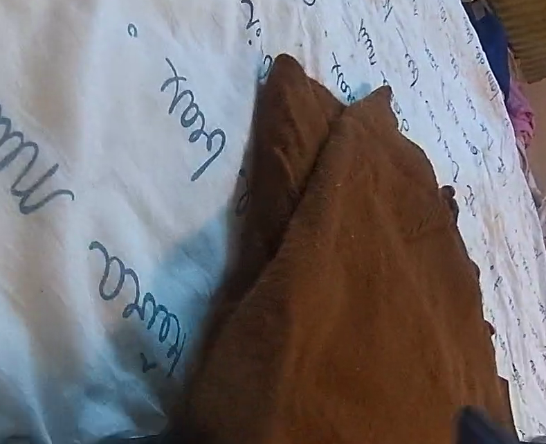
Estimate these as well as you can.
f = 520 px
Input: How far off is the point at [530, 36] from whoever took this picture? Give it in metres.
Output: 1.714 m
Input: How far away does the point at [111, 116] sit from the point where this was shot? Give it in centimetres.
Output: 14.1 cm
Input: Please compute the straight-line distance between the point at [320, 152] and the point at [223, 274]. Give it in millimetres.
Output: 75 mm
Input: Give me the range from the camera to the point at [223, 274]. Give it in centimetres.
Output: 16.8 cm
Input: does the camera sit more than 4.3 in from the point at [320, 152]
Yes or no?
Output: Yes
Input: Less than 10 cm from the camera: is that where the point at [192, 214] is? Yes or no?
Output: No
